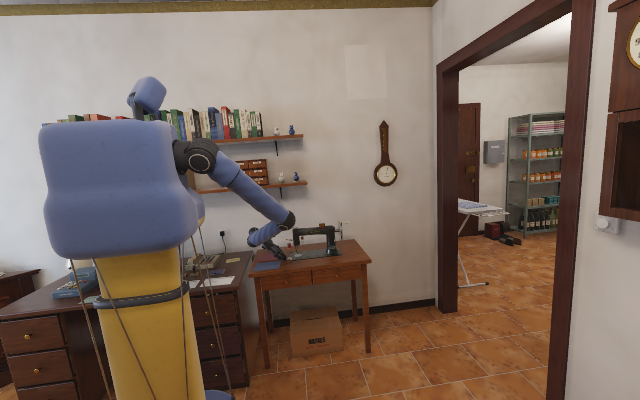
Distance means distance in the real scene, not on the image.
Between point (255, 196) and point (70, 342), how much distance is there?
1.482 meters

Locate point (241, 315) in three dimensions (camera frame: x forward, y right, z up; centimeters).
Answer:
(168.6, -50.6, -74.5)

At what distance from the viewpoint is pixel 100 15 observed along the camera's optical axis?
1885mm

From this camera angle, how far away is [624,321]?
3.432ft

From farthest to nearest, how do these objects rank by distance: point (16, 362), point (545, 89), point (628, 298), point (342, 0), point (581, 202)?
point (545, 89), point (342, 0), point (16, 362), point (581, 202), point (628, 298)

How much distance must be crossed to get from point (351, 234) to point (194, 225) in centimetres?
153.1

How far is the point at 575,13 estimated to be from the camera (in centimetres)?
110.6

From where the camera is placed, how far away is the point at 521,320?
7.300 ft

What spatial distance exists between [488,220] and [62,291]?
526.7 centimetres

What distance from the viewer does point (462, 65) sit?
192.9 centimetres

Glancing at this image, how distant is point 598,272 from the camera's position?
1121 mm

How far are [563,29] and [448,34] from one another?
7.018ft

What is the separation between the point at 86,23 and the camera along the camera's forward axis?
6.177 ft

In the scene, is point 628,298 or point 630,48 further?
point 628,298

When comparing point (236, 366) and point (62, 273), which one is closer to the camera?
point (236, 366)

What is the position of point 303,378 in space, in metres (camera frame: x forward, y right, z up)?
(1.808, -0.114, -1.235)

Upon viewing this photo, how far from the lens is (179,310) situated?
40.38 inches

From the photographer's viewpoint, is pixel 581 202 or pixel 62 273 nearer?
pixel 581 202

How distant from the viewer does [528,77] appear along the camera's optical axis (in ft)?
13.585

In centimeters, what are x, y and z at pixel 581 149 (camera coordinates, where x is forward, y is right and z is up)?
(113.2, 113.2, 21.9)

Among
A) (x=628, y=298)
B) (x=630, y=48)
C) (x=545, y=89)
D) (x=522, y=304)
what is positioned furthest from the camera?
(x=545, y=89)

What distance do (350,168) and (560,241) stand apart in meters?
1.419

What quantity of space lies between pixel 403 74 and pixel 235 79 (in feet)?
4.501
